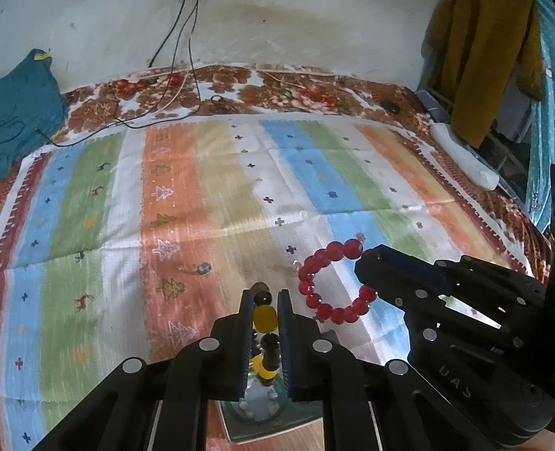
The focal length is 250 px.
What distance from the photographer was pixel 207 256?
1.181ft

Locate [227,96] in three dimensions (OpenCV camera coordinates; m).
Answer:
(-0.160, -0.434, 0.738)

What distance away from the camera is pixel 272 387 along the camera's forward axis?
0.249 m

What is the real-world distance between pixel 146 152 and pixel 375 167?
0.585 m

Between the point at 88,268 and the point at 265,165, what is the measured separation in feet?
1.322

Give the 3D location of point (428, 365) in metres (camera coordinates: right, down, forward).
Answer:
(0.062, 0.055, 0.075)

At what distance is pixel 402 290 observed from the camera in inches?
4.63

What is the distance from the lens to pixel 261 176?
503mm

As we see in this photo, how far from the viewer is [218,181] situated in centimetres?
47.3

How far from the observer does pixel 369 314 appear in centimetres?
33.6

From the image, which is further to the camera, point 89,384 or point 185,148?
point 185,148

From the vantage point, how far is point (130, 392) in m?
0.047

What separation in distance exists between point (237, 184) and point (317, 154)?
0.807 feet

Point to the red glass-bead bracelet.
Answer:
(330,283)

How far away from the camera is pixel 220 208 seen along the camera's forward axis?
0.426 meters

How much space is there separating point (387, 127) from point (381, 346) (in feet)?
2.755

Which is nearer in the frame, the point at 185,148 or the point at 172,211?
the point at 172,211

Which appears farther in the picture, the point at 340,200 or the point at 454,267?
the point at 340,200
